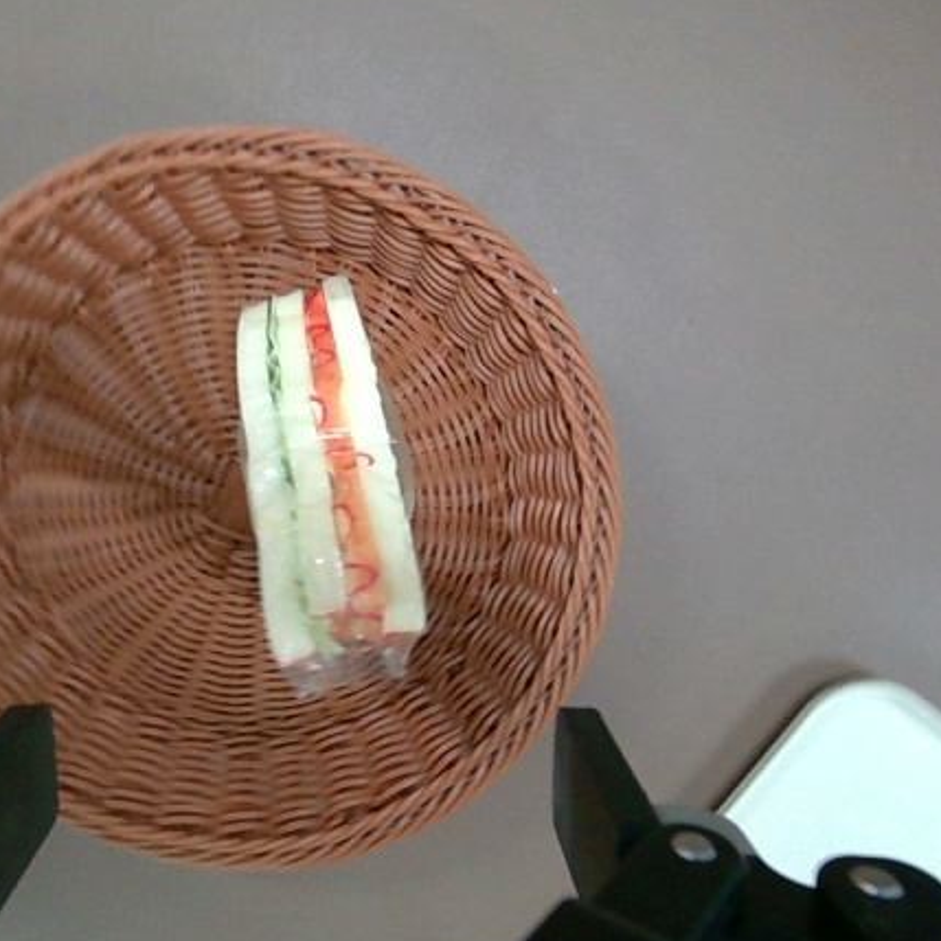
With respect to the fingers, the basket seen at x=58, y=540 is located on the left.
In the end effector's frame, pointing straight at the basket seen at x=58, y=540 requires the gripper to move down.
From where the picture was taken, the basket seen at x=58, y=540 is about 15 inches away.
